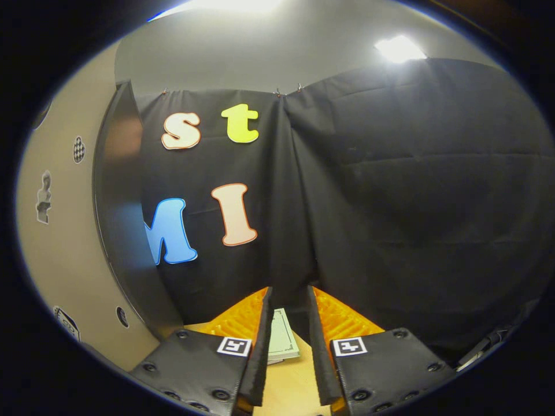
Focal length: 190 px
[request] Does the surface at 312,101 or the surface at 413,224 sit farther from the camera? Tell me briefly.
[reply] That would be the surface at 312,101.
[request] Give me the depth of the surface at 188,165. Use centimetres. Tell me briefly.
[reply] It's about 74.8 centimetres away.
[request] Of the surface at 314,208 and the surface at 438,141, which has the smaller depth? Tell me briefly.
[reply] The surface at 438,141 is in front.
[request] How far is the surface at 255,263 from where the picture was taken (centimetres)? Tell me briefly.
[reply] 86.8 centimetres or so.
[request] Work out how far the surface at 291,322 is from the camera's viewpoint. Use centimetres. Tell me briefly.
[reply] Estimated at 87.7 centimetres.
